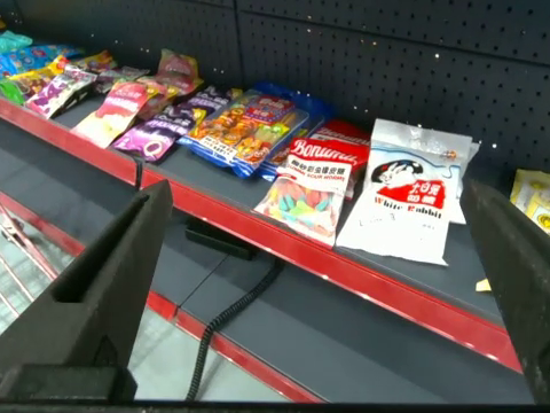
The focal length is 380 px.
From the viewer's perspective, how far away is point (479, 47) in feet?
1.74

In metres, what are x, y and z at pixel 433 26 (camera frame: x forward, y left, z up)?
(0.546, -0.233, 0.262)

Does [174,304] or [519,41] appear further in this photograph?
[174,304]

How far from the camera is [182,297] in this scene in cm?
95.0

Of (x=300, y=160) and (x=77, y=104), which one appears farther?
(x=77, y=104)

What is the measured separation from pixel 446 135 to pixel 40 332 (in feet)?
1.92

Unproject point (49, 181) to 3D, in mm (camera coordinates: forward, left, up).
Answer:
(1272, 739, 81)

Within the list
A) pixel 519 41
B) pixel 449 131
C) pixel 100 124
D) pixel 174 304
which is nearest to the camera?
pixel 519 41

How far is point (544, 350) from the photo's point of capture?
83 mm

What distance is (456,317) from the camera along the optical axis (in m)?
0.45

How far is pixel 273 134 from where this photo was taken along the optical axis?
2.138 ft

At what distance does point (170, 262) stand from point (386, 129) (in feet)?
2.25

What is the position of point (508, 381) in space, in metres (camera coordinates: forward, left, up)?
(0.761, -0.479, -0.359)

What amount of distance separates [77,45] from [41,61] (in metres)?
0.15

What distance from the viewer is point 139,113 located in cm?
74.5

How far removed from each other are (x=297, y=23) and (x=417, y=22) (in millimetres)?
210

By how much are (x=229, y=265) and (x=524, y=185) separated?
689 millimetres

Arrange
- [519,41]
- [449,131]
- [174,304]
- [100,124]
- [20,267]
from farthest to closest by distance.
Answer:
[20,267], [174,304], [100,124], [449,131], [519,41]

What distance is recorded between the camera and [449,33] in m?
0.54

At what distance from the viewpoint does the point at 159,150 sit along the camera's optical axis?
0.67 meters

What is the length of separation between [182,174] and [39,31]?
34.62 inches

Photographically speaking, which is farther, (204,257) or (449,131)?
(204,257)

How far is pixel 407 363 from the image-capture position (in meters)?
0.80
